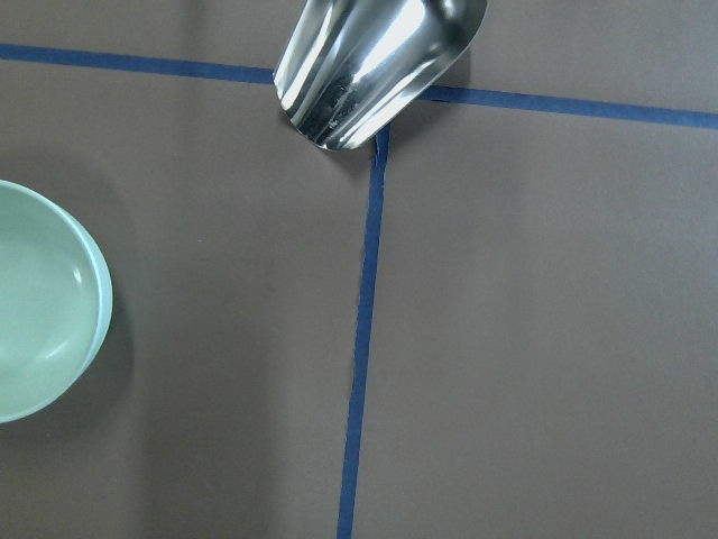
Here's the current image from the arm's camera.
From where the picture was taken, the spot at (x=433, y=284) is about 35 cm away.
The metal scoop at (x=371, y=63) lies at roughly 32 cm from the camera.
The z-distance from the camera to the spot at (x=396, y=27) is 32 cm.
The camera is separated from the spot at (x=479, y=469) by 35 cm.
Measured in 3D, the distance from the metal scoop at (x=371, y=63) to the spot at (x=426, y=262) is 13 cm.
The estimated depth of the spot at (x=122, y=19) from the camera is 34 cm.
The spot at (x=396, y=27) and the spot at (x=132, y=454) are 32 cm apart.
